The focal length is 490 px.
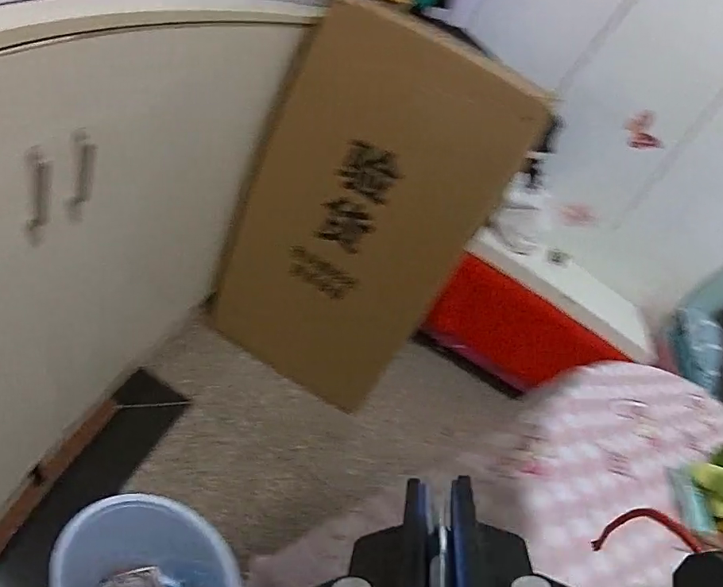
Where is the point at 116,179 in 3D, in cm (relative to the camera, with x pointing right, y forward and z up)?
(-33.5, 59.5, 16.4)

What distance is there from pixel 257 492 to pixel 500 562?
3.048 feet

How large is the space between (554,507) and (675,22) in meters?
1.479

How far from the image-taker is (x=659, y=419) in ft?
1.171

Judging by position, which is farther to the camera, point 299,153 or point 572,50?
point 572,50

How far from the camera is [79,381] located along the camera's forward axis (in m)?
0.748

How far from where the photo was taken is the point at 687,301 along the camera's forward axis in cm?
140.7

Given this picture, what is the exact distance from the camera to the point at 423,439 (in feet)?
3.920

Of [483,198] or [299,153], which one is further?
[299,153]

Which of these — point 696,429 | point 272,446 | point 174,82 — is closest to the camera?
point 696,429

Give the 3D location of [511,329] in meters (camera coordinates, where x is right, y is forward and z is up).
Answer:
(0.420, 1.329, -0.096)

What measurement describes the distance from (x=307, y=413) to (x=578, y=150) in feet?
3.590

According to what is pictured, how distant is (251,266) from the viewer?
106.5cm

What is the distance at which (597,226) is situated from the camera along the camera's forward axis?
143.9cm

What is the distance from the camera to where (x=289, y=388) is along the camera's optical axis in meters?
1.154

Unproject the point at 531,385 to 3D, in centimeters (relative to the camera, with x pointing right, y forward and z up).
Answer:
(50.8, 138.7, -27.2)

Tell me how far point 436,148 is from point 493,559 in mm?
802

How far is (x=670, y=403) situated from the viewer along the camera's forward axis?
1.271 ft

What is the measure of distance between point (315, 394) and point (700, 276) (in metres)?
1.296

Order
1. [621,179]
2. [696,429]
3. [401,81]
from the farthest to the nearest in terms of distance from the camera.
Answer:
[621,179]
[401,81]
[696,429]

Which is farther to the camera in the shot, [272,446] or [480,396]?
[480,396]

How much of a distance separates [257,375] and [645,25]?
144.8cm

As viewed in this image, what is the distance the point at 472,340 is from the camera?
4.555 ft
